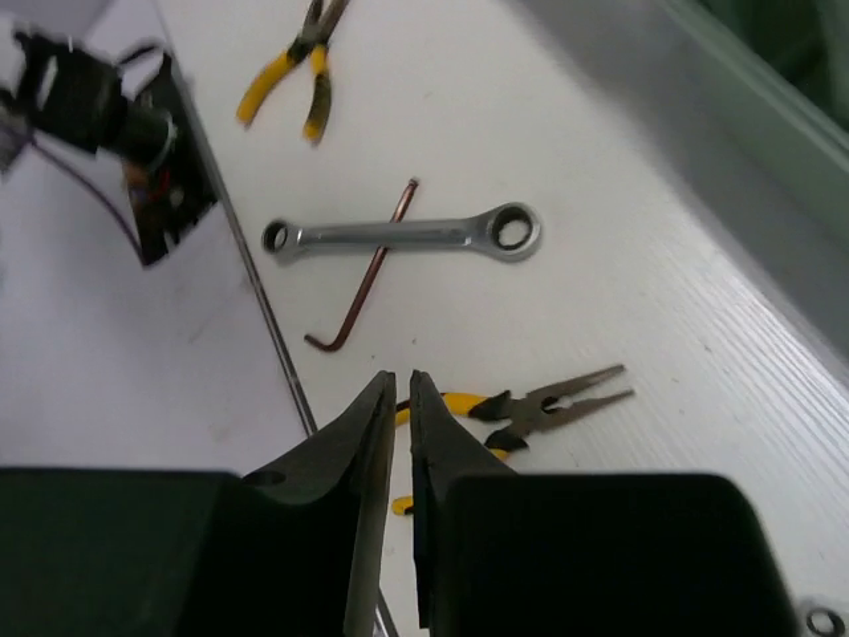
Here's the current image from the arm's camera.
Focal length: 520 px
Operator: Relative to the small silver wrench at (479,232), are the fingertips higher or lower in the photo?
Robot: lower
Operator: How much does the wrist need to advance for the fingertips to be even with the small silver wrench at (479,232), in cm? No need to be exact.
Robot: roughly 18 cm
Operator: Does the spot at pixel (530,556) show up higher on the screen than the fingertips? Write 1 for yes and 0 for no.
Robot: 0
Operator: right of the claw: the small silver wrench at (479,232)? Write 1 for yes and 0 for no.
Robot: 1
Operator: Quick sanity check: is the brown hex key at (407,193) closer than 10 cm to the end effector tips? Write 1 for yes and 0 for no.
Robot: 0
